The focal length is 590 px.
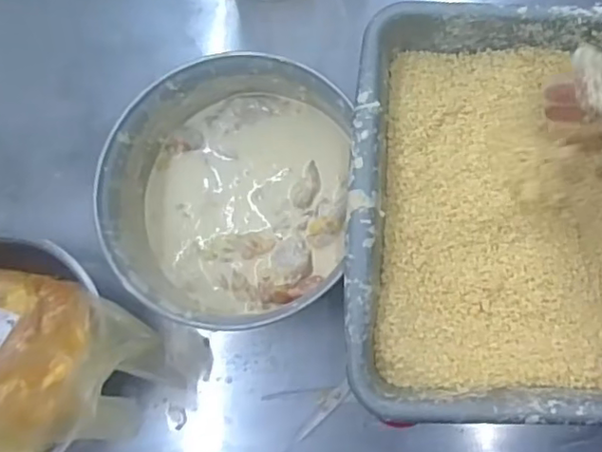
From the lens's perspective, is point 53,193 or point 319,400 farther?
point 53,193

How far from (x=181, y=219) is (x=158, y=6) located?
274 mm

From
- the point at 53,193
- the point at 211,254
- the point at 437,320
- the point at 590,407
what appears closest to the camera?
the point at 590,407

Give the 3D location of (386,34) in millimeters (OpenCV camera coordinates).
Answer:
(75, -167, 494)

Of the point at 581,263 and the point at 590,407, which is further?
the point at 581,263

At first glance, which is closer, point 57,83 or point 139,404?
point 139,404

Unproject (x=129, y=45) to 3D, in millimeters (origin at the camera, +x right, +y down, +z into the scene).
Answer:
(-187, -204, 682)

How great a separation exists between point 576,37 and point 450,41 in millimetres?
114

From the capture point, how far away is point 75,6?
70.0cm

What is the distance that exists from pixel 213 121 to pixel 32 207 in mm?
213

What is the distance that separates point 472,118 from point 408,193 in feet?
0.304

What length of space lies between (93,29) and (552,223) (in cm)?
54.0

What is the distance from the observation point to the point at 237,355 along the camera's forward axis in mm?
613

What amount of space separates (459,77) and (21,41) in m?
0.489

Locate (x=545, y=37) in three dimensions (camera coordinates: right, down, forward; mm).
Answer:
(218, -168, 483)

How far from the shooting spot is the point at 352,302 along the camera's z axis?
17.94 inches

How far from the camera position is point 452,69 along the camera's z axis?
0.523m

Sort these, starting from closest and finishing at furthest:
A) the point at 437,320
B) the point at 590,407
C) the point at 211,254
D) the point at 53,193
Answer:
1. the point at 590,407
2. the point at 437,320
3. the point at 211,254
4. the point at 53,193

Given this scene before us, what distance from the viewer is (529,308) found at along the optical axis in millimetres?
481

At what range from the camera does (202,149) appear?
0.588 metres

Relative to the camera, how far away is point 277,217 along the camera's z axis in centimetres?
56.6

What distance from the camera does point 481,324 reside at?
485 mm

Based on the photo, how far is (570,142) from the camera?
1.574 ft
